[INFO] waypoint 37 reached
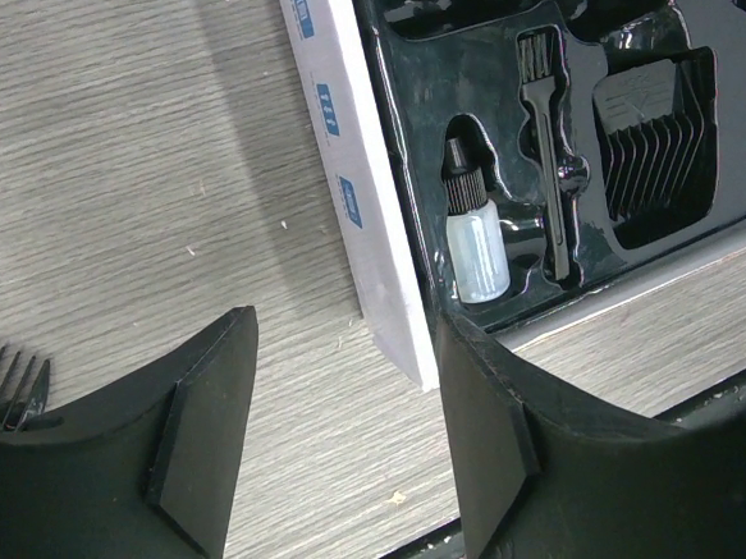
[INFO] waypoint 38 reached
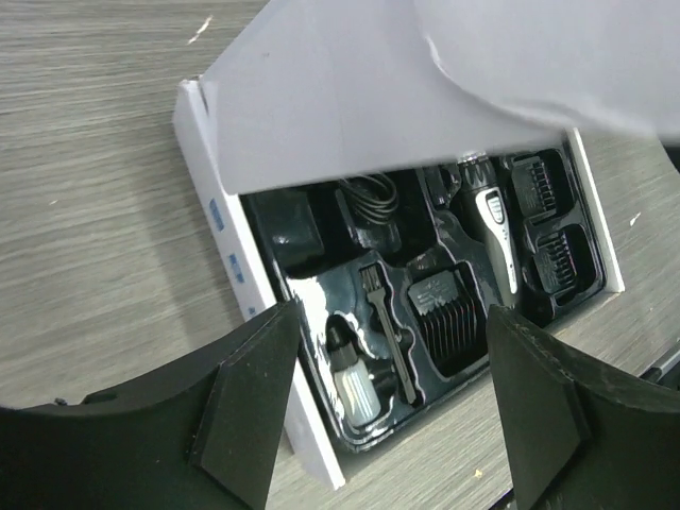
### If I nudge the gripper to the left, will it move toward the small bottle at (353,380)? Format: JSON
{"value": true}

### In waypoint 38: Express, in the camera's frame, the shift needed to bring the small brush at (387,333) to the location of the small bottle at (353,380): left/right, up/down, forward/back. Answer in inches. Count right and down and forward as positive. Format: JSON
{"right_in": -0.7, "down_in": 0.9, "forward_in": -0.5}

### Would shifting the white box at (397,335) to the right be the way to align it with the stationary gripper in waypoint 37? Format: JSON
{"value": false}

